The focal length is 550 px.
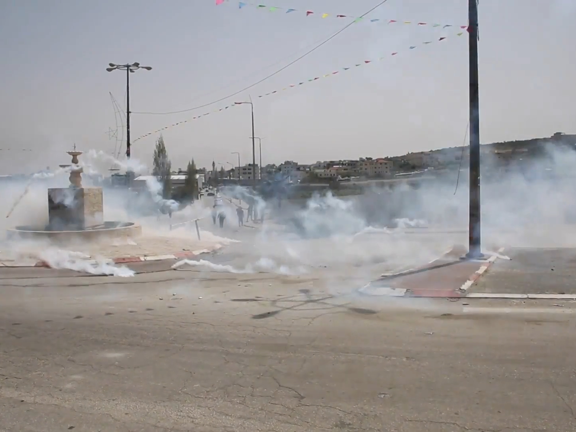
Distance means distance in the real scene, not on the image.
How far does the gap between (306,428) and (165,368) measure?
1921 millimetres

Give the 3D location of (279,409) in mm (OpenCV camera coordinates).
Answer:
(-65, 1507, 4292)

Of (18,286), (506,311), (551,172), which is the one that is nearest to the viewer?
(506,311)

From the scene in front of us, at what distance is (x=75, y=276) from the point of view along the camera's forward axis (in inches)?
472

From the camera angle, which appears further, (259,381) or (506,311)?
(506,311)

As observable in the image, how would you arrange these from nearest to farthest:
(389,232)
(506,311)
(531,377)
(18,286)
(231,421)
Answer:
(231,421) < (531,377) < (506,311) < (18,286) < (389,232)

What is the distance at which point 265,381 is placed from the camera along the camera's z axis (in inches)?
194

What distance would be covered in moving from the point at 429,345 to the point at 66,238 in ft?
42.0

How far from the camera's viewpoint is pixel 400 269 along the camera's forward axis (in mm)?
12253

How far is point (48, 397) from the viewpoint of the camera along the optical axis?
4603mm

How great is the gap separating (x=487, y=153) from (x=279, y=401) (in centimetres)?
3069

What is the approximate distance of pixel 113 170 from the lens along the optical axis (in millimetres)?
21334

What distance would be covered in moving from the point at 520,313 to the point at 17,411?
21.0 feet

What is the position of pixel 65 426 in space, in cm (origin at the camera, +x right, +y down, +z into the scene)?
(-164, 155, 403)

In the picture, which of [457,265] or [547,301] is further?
[457,265]

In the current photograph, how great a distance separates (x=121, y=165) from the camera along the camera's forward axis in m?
21.4

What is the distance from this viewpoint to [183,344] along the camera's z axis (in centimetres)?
620

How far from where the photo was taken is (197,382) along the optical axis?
16.2ft

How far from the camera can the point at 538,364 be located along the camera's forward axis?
17.3 ft

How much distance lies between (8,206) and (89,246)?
8.02 metres

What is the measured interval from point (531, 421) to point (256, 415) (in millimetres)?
2011

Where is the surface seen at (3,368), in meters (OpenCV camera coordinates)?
(-2.81, 1.51, 5.40)
